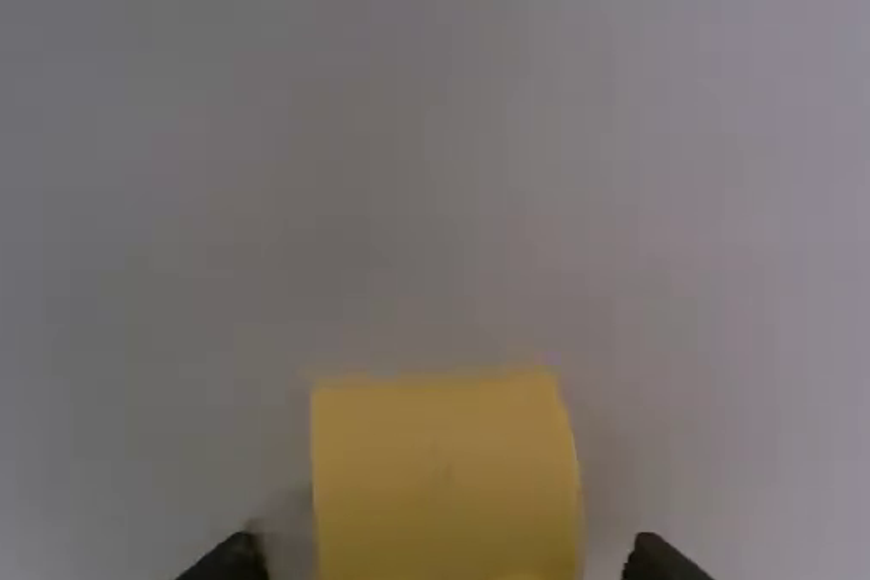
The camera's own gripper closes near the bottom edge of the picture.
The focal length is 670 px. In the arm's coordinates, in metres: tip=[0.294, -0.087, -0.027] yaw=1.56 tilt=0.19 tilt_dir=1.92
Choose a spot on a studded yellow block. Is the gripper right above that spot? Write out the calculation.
Studded yellow block: pixel (446, 504)
Where the gripper would land: (442, 572)
Error right in the image ≈ -0.001 m
Error up in the image ≈ 0.021 m
Image right, in the arm's axes = (cos(yaw), sin(yaw)) = (cos(1.56), sin(1.56)) = (0.011, 1.000)
Image up, in the arm's axes = (-sin(yaw), cos(yaw)) = (-1.000, 0.011)
Move = error right × image right + error up × image up = -0.001 × (0.011, 1.000) + 0.021 × (-1.000, 0.011) = (-0.021, -0.001) m
Goal = tip + move = (0.294, -0.087) + (-0.021, -0.001) = (0.273, -0.088) m
Length of the move = √((-0.021)² + (-0.001)²) = 0.021 m
Lined up (within 0.02 m)? 0.021 ≥ 0.02, so no
